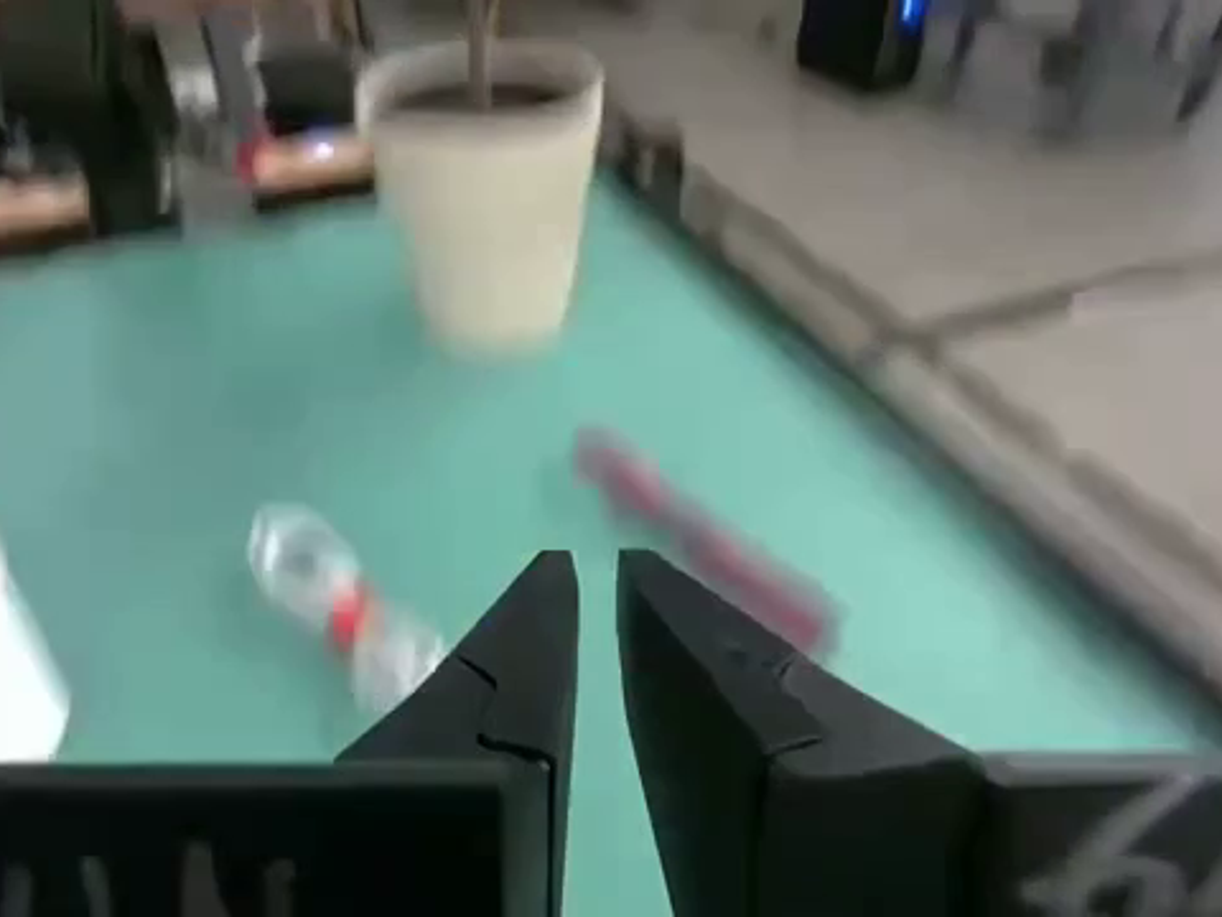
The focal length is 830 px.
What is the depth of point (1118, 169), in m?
2.577
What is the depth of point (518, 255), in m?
0.453
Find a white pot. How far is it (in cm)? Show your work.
Location: (482, 174)
Edge pixels: (380, 196), (584, 196)
Size in pixels = 584 - 380 = 204 px
Actual size ≈ 11.1 cm
Distance = focal length × actual size / size in pixels = 830 × 11.1 / 204 = 45.2 cm
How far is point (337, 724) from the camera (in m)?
0.319
